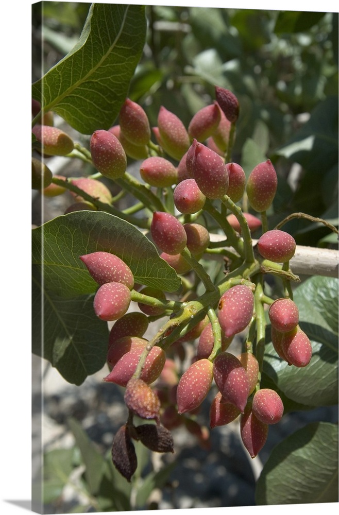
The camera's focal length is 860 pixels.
From the viewpoint of this photo, the red pistachio nut located at (x=261, y=186) is 13 inches away.
The leaf stem located at (x=100, y=204) sits 14 inches from the camera.
A straight line from the tree branch located at (x=303, y=259) to the leaf stem located at (x=100, y=204) would be 3 inches long.
A straight line from the red pistachio nut located at (x=261, y=186) to the large green leaf located at (x=92, y=239) would be 3 inches long.
